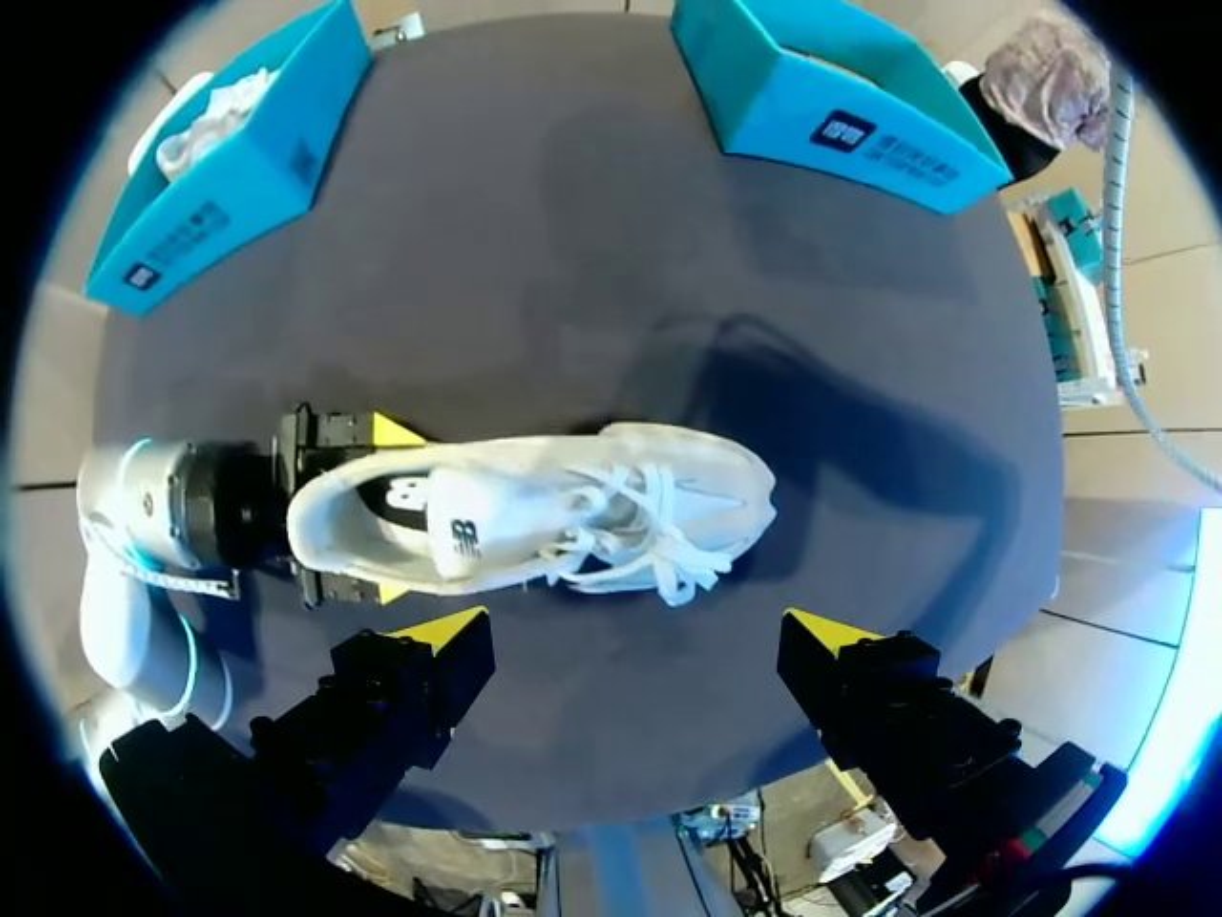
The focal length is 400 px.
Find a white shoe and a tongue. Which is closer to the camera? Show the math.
White shoe: at (655, 501), depth ≈ 20.4 cm
Tongue: at (489, 520), depth ≈ 17.3 cm
Compare the depths: 17.3 < 20.4
Answer: tongue
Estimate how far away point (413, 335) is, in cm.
25.6
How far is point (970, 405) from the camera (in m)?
0.35
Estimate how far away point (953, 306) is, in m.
0.35
